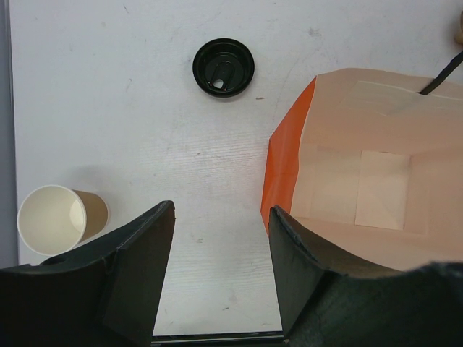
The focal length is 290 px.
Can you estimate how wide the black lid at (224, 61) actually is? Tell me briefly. A gripper closing on the black lid at (224, 61) needs an opening of about 8.8 cm.
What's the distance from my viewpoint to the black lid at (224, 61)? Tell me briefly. From where the picture was taken, the black lid at (224, 61) is about 42.7 cm away.
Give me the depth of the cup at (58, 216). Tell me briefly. The range from the camera to the cup at (58, 216) is 41.0 cm.
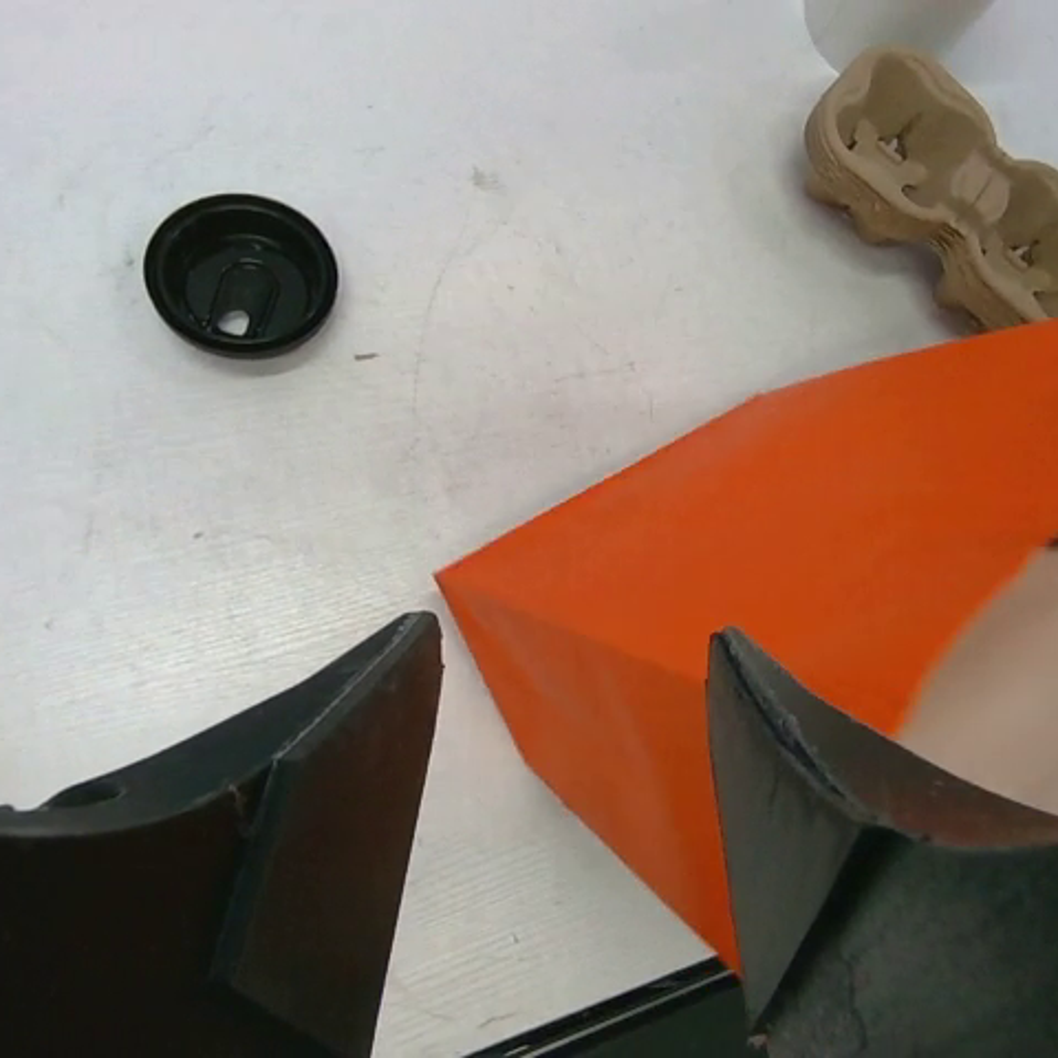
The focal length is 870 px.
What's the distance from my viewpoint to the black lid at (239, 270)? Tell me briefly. From where the picture was taken, the black lid at (239, 270) is about 44.0 cm away.
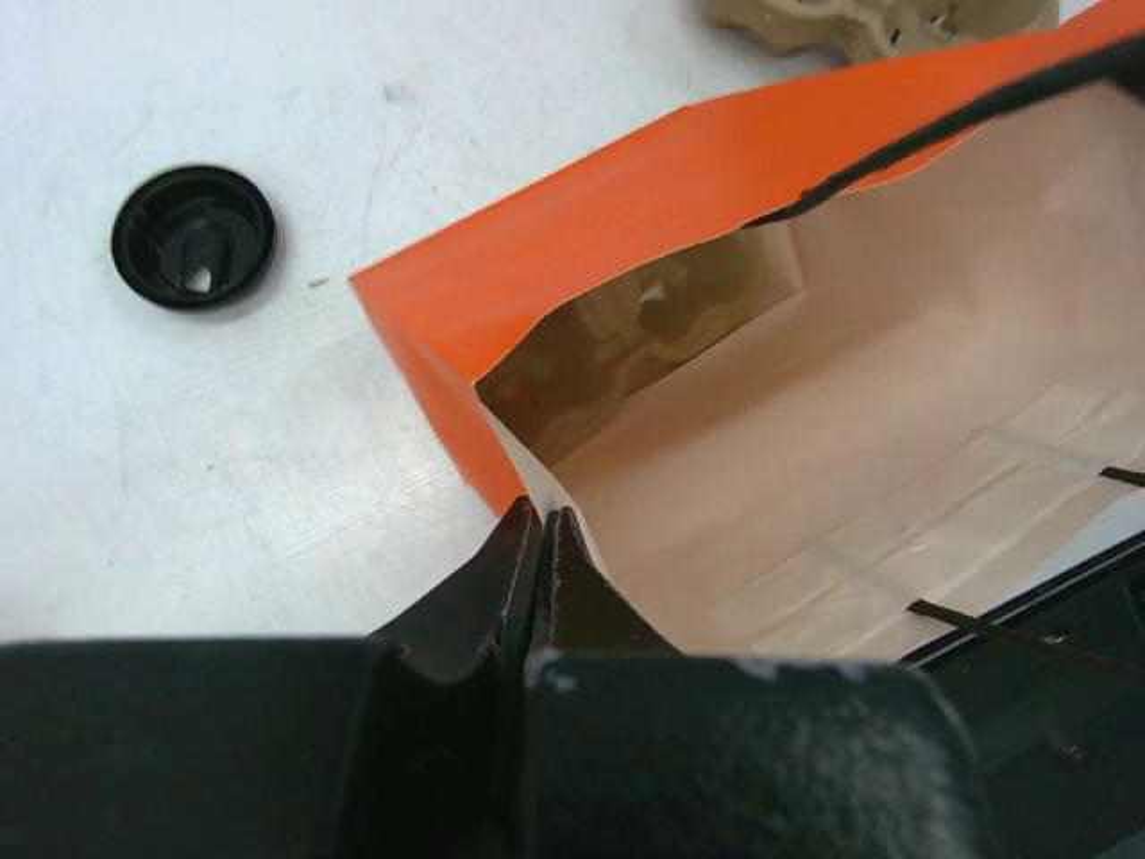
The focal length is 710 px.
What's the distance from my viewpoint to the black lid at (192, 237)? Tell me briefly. From where the picture was taken, the black lid at (192, 237) is about 41.0 cm away.
